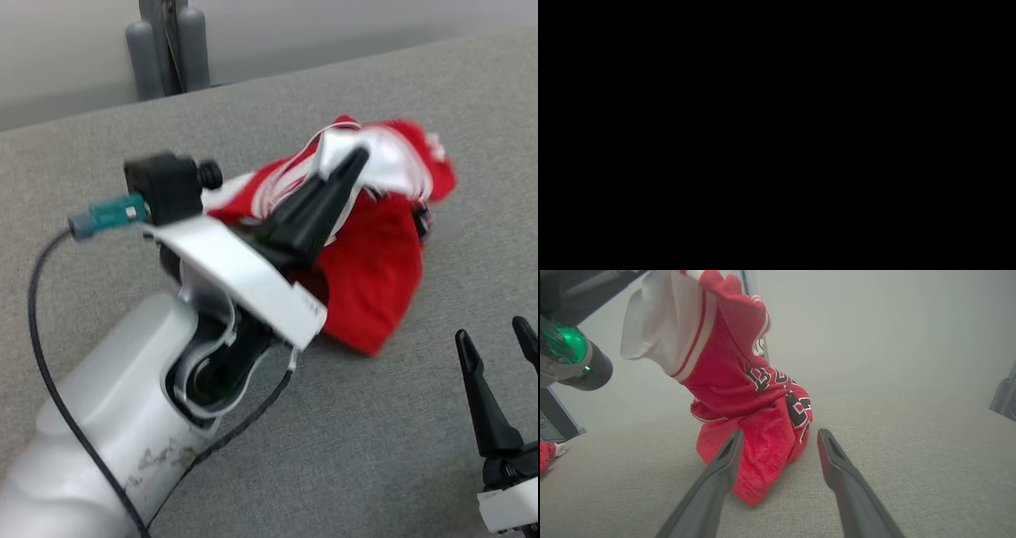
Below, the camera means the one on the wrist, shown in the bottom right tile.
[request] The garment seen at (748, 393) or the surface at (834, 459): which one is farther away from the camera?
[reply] The garment seen at (748, 393).
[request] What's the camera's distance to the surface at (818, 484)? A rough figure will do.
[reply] 22 cm.
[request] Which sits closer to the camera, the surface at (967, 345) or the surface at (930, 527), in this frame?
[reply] The surface at (930, 527).
